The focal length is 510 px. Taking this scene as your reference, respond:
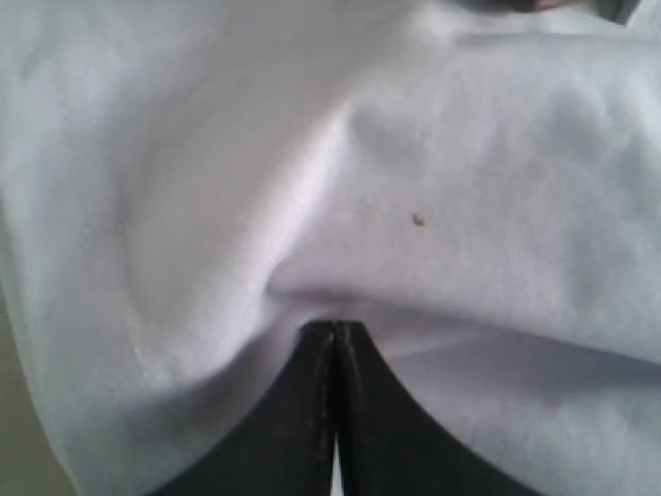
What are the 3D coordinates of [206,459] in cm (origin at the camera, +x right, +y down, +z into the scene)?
(-1.6, 3.0, 6.6)

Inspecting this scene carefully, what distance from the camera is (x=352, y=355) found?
9.7cm

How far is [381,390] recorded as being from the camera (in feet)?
0.28

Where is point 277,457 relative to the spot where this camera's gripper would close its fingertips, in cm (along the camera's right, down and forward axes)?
(-0.8, -0.2, -5.3)

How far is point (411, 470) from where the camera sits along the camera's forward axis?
0.207ft

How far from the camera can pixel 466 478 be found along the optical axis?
0.06 m

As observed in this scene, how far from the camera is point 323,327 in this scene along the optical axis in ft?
0.37

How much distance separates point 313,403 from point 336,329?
3.0 centimetres

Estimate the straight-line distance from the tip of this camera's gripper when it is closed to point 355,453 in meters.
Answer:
0.05

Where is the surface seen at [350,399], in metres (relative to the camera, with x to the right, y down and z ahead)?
(0.004, 0.029, 0.084)

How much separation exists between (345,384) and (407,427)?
18 mm

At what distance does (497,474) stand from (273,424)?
0.104ft

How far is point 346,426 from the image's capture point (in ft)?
0.29

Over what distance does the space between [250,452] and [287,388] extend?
1.9 cm

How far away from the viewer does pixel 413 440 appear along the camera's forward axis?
71mm

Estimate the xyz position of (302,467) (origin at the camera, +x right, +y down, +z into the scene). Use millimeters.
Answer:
(-3, 30, 64)

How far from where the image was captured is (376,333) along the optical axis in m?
0.15

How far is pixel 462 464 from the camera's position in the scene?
65 mm
